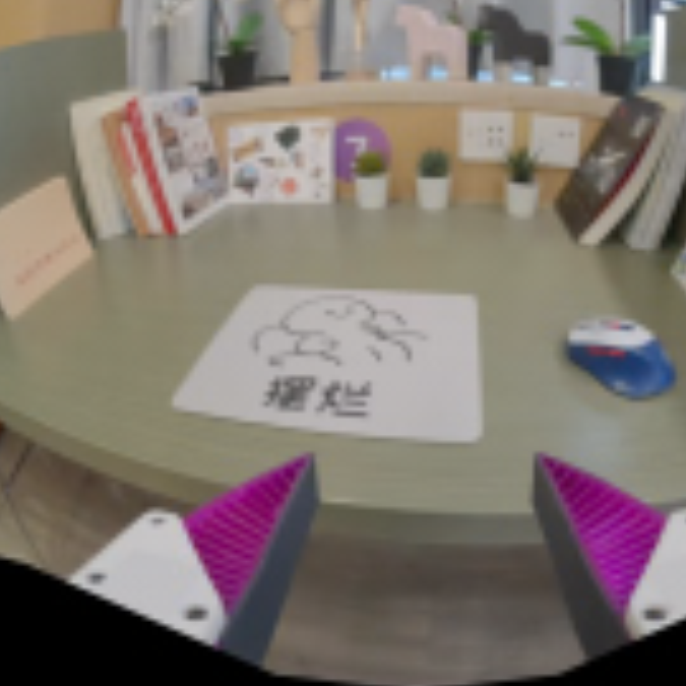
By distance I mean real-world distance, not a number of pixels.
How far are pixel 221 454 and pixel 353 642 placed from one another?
2.449 ft

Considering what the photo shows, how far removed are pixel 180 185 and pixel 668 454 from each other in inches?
29.64

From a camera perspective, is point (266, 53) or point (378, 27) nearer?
point (378, 27)

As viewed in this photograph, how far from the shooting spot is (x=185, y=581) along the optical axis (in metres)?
0.081

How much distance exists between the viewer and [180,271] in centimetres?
58.3

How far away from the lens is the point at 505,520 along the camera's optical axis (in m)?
0.261

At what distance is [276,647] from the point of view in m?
0.800

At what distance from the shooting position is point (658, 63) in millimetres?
795

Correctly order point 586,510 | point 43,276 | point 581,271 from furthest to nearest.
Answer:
point 43,276 → point 581,271 → point 586,510

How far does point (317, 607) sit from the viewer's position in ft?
2.892

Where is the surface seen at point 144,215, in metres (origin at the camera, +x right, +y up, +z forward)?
(-0.350, 0.204, 0.692)

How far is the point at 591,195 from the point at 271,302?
1.559 feet

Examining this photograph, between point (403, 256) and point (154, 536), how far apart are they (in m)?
0.508

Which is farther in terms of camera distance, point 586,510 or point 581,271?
point 581,271

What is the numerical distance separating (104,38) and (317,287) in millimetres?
696

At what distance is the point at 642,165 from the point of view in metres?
0.459

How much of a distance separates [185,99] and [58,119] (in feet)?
0.820

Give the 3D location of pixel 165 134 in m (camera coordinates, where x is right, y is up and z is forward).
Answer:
(-0.310, 0.329, 0.639)

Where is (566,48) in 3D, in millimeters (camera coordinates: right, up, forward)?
(507, 692, 780)

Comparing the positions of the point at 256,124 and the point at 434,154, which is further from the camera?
the point at 256,124

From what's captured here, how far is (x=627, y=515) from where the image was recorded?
0.094 metres

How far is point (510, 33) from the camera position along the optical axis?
23.49 inches

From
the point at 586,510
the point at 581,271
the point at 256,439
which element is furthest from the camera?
the point at 581,271
